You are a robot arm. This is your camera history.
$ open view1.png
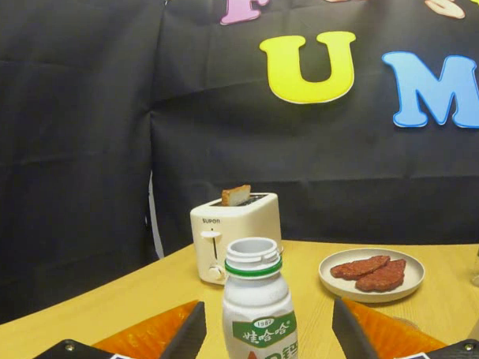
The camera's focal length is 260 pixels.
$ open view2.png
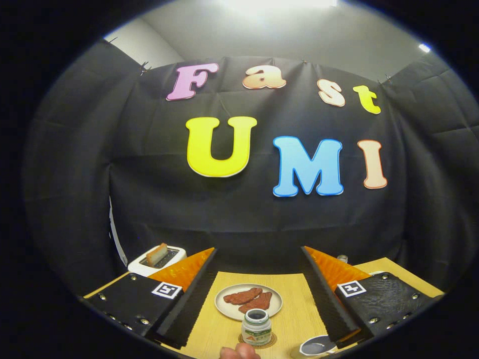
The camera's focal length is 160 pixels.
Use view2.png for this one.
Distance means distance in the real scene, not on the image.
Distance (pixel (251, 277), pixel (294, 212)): 34.9 centimetres
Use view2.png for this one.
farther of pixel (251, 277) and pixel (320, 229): pixel (320, 229)
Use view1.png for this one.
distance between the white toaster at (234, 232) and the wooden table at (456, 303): 39.5 centimetres
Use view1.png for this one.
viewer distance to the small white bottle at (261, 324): 14.2 centimetres
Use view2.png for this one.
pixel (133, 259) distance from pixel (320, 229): 99.7 centimetres
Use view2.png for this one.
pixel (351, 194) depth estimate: 61.9 centimetres
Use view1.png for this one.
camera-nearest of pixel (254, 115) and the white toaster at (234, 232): the white toaster at (234, 232)
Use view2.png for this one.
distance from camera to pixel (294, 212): 63.1 centimetres
